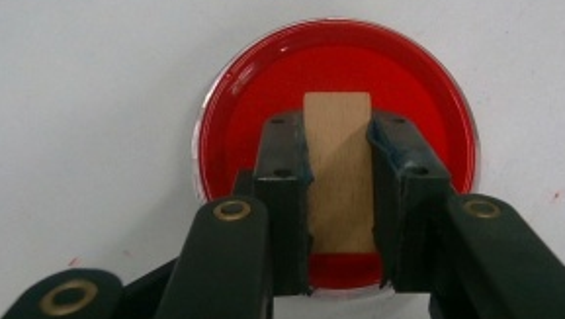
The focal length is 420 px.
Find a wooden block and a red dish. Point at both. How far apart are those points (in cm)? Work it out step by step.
Wooden block: pixel (337, 110), depth ≈ 10.1 cm
Red dish: pixel (325, 53), depth ≈ 12.2 cm
Offset across the image ≈ 2.0 cm
Depth offset = 12.2 − 10.1 = 2.1 cm
Total distance = √(offset across the image² + depth offset²) = √(2.0² + 2.1²) = 2.9 cm
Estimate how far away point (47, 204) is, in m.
0.12
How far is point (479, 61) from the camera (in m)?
0.14
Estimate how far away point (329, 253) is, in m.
0.10
